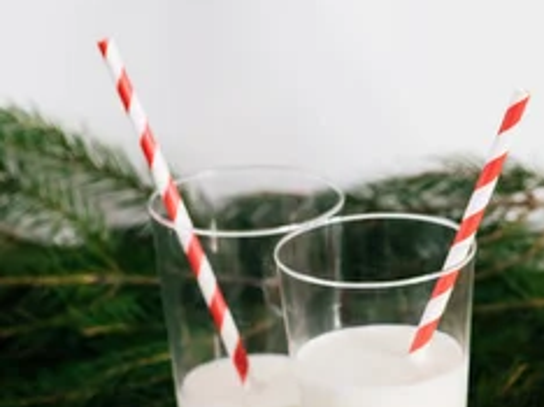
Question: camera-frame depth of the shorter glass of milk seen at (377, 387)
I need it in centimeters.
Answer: 115.1

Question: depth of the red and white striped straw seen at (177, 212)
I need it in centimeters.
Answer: 120.9

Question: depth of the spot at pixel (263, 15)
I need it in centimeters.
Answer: 134.5

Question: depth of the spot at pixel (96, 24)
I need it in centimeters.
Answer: 135.5

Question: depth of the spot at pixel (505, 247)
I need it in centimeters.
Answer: 135.2

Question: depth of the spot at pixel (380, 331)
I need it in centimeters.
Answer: 117.5

